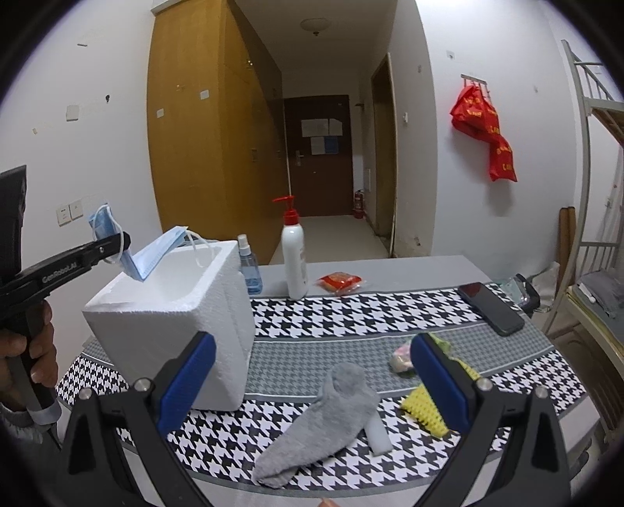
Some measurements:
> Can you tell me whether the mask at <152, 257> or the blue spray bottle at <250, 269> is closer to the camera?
the mask
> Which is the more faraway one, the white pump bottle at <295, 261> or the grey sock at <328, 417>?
the white pump bottle
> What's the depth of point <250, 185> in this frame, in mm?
1842 mm
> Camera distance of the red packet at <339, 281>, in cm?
48.6 cm
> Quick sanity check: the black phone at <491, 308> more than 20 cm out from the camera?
yes
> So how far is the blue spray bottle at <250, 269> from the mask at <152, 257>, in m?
0.268 m
